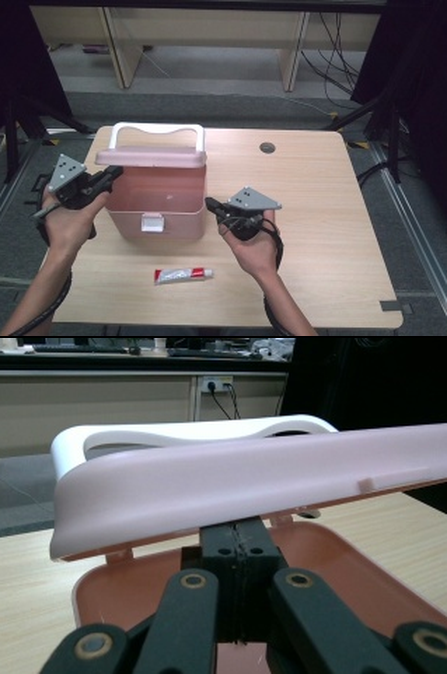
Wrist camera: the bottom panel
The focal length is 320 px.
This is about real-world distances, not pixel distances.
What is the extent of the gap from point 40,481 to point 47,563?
174.9cm

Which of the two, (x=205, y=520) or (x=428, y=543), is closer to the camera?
(x=205, y=520)

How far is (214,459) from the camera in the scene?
0.10m

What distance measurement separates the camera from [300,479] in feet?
0.34

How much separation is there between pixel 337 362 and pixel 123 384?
3.033 feet

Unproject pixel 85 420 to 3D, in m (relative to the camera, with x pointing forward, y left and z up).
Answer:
(1.433, 0.641, 0.395)

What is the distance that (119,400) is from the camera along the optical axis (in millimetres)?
1455

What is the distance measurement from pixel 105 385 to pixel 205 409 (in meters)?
0.51

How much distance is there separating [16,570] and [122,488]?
1.235ft

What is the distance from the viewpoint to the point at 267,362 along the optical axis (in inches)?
46.95

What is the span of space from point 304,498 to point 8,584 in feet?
1.27

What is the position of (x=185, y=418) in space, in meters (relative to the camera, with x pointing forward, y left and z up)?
(1.649, 0.201, 0.458)

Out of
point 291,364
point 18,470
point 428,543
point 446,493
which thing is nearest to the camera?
point 428,543

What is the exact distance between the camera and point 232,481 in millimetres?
97

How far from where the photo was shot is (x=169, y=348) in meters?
1.74

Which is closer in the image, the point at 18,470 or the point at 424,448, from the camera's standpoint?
the point at 424,448

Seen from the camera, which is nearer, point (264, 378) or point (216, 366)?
point (216, 366)

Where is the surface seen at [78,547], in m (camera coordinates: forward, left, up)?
(0.085, 0.040, -0.011)

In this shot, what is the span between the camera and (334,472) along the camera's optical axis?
0.11 metres

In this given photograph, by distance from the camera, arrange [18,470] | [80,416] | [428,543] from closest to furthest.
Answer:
[428,543]
[80,416]
[18,470]

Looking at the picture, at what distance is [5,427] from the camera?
1.30 m

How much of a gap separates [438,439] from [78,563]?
39.2 cm

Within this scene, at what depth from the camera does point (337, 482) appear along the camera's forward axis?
109 mm
